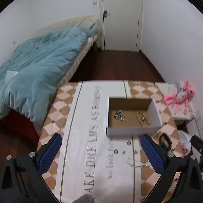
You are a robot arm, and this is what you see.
measured depth of the spot at pixel x=99, y=69 - 147.7 cm
measured depth of the box at x=132, y=115 - 36.3 cm
measured depth of the spot at pixel x=40, y=144 - 28.3 cm
measured depth of the spot at pixel x=139, y=146 - 28.0 cm
measured depth of the spot at pixel x=165, y=91 - 80.2 cm
measured depth of the spot at pixel x=166, y=129 - 30.8 cm
